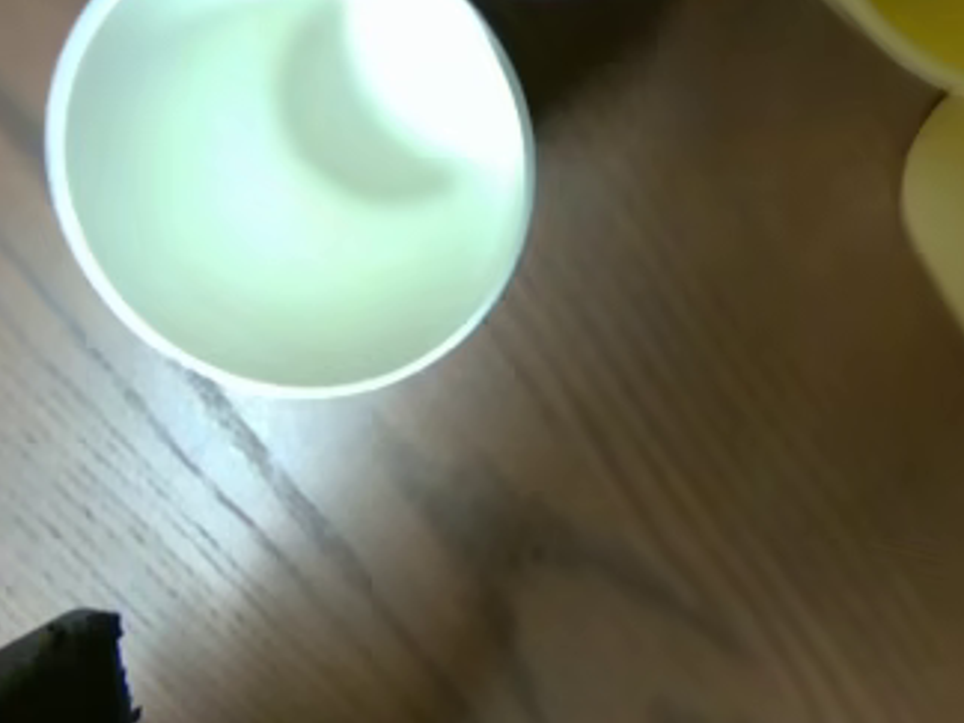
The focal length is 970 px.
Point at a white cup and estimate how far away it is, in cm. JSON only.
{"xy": [296, 153], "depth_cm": 23.4}
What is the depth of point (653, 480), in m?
0.270
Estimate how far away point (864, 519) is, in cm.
27.4
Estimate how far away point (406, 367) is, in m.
0.164
